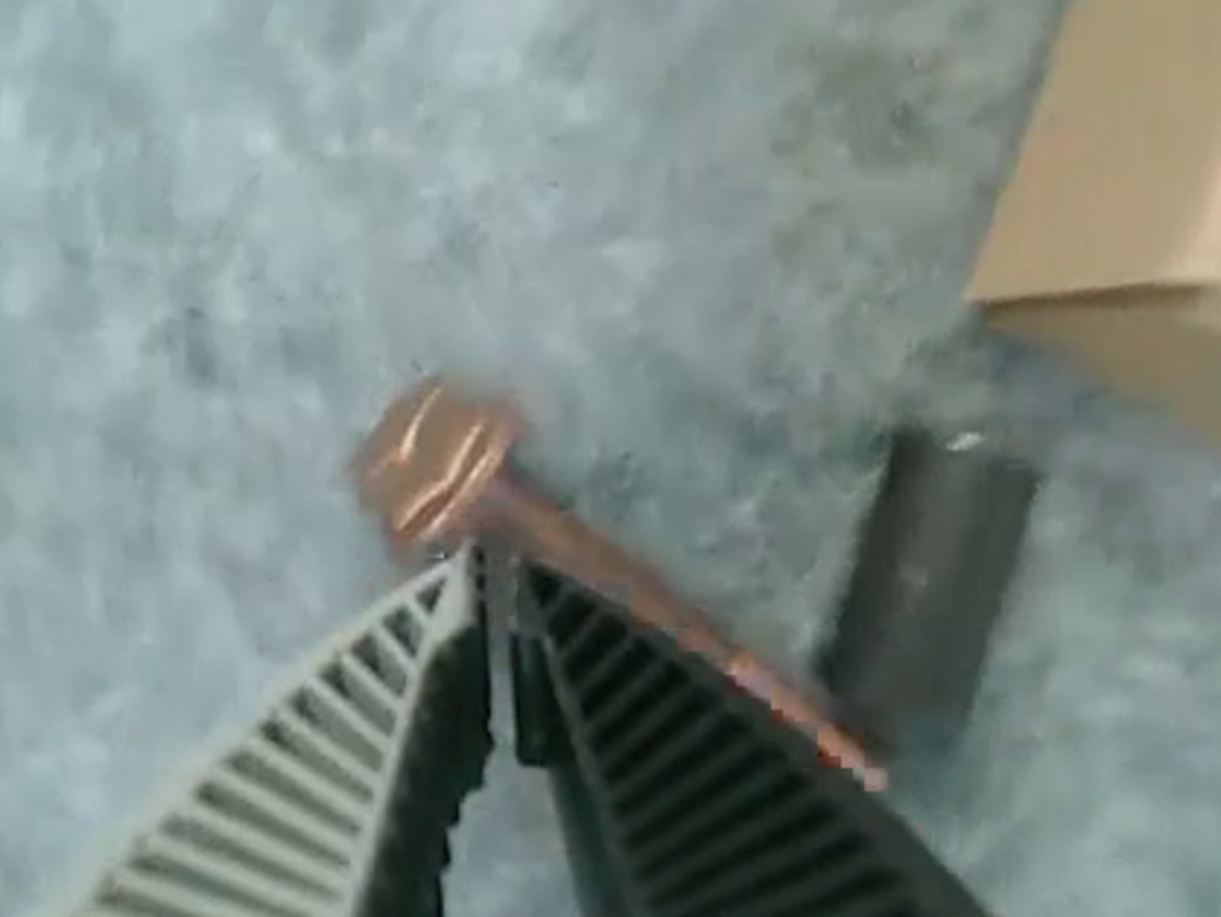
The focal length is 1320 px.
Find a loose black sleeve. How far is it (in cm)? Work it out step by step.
Position in the image: (930, 573)
Opposite edges: (868, 746), (982, 437)
Size in pixels = √((982 − 868)² + (746 − 437)²) = 329 px
True size ≈ 3.9 cm
Depth = focal length × true size / size in pixels = 1320 × 3.9 / 329 = 15.6 cm
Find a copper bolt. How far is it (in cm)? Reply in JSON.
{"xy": [445, 462], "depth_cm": 13.3}
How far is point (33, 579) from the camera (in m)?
0.136
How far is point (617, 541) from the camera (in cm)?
15.1
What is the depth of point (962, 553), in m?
0.152
